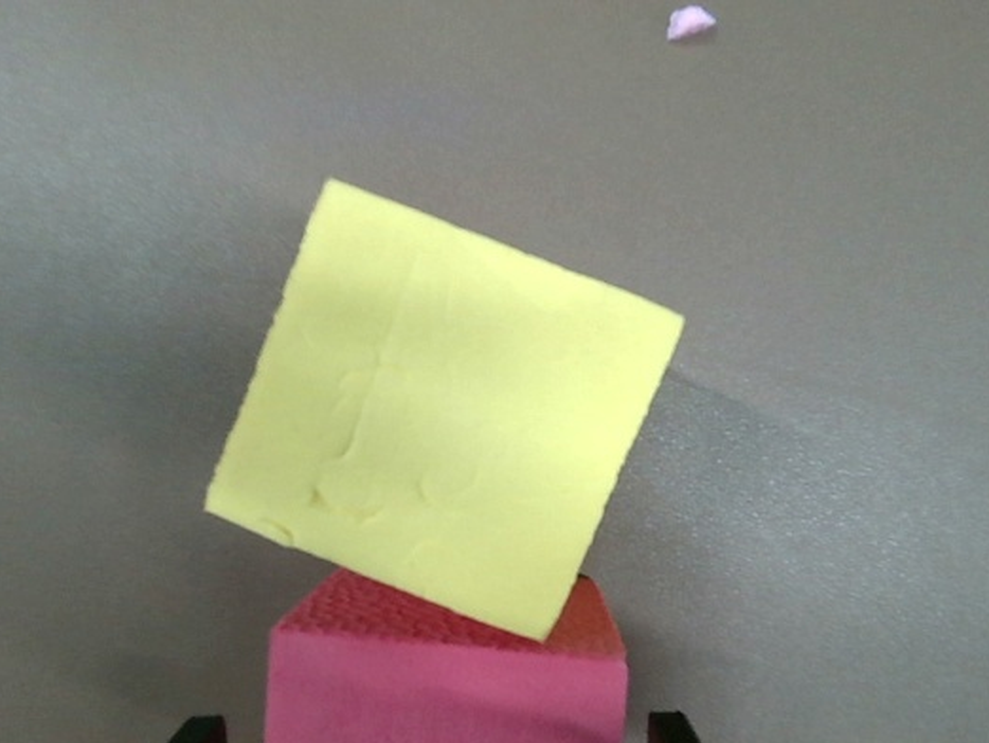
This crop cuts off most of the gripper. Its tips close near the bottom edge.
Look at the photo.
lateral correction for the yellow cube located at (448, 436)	0.4 cm right
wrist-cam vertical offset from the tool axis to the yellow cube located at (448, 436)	6.8 cm up
